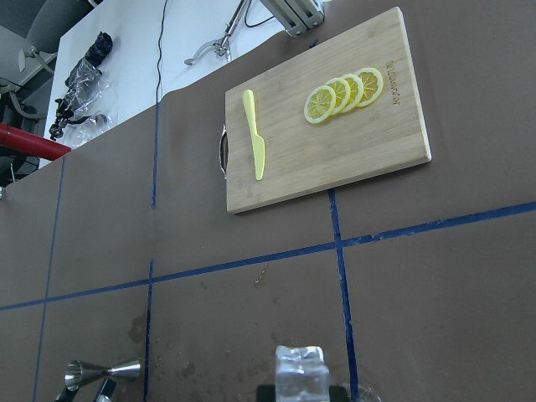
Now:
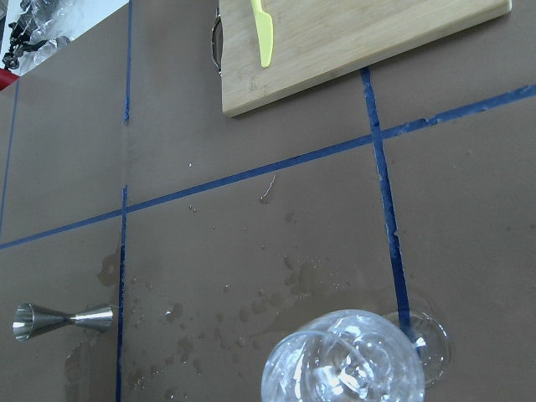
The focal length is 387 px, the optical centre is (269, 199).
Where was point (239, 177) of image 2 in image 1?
[239, 264]
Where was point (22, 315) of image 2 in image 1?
[71, 369]
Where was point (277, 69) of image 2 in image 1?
[268, 182]
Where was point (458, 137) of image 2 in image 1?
[393, 253]
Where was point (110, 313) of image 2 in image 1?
[138, 366]
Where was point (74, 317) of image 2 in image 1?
[110, 370]
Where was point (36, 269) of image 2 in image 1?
[78, 322]
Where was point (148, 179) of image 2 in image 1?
[170, 257]
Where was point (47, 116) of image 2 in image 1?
[88, 192]
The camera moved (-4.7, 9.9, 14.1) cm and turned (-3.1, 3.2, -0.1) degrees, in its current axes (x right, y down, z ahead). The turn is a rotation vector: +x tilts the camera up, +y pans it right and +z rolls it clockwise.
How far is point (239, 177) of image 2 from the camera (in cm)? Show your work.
Match in image 1: (239, 264)
Lens distortion: small
Corrected for the turn = (239, 264) rotated by (3.1, -3.2, 0.1) degrees = (217, 243)
Shift in y = 243 − 177 = 66 px
Pixels from centre = 243 − 199 = 44 px
Depth = (focal length × move down − pixels from centre × move ahead) ÷ shift = (387 × 9.9 − 44 × 14.1) ÷ 66 = (3831.3 − 620.4) ÷ 66 = 3210.9 ÷ 66 = 48.6 cm
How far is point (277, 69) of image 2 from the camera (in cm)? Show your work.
Match in image 1: (268, 182)
Lens distortion: small
Corrected for the turn = (268, 182) rotated by (3.1, -3.2, 0.1) degrees = (246, 161)
Shift in y = 161 − 69 = 92 px
Pixels from centre = 161 − 199 = -38 px
Depth = (focal length × move down − pixels from centre × move ahead) ÷ shift = (387 × 9.9 − (-38) × 14.1) ÷ 92 = (3831.3 − (-535.8)) ÷ 92 = 4367.1 ÷ 92 = 47.5 cm
